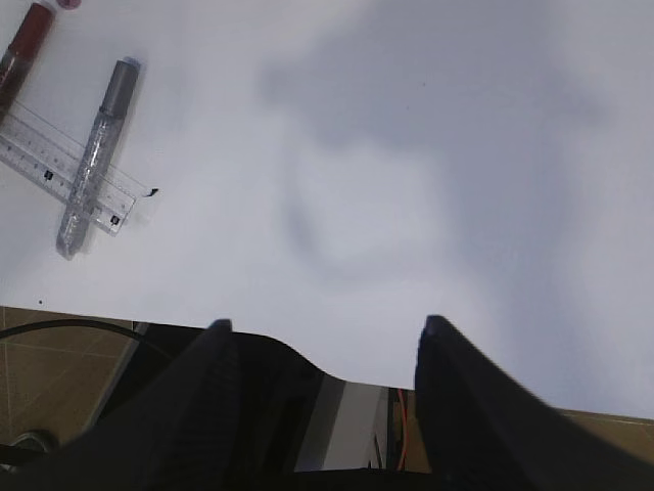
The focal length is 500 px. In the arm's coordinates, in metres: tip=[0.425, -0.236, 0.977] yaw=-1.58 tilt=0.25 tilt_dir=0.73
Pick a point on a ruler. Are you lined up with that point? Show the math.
Ruler: pixel (35, 148)
Spot straight below the gripper: (372, 194)
Offset right in the picture ≈ -0.213 m
Offset up in the picture ≈ 0.025 m
Picture right, in the arm's axes = (cos(yaw), sin(yaw)) = (cos(-1.58), sin(-1.58)) = (-0.009, -1.000)
Picture up, in the arm's axes = (-sin(yaw), cos(yaw)) = (1.000, -0.009)
Move = offset right × picture right + offset up × picture up = -0.213 × (-0.009, -1.000) + 0.025 × (1.000, -0.009) = (0.027, 0.213) m
New position = tip + move = (0.425, -0.236) + (0.027, 0.213) = (0.452, -0.023) m
Distance to move = √(0.027² + 0.213²) = 0.215 m
Lined up (within 0.02 m)? 0.215 ≥ 0.02, so no
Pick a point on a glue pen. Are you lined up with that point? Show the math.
Glue pen: pixel (103, 138)
Spot straight below the gripper: (372, 194)
Offset right in the picture ≈ -0.163 m
Offset up in the picture ≈ 0.032 m
Picture right, in the arm's axes = (cos(yaw), sin(yaw)) = (cos(-1.58), sin(-1.58)) = (-0.009, -1.000)
Picture up, in the arm's axes = (-sin(yaw), cos(yaw)) = (1.000, -0.009)
Move = offset right × picture right + offset up × picture up = -0.163 × (-0.009, -1.000) + 0.032 × (1.000, -0.009) = (0.033, 0.163) m
New position = tip + move = (0.425, -0.236) + (0.033, 0.163) = (0.458, -0.073) m
Distance to move = √(0.033² + 0.163²) = 0.166 m
Lined up (within 0.02 m)? 0.166 ≥ 0.02, so no
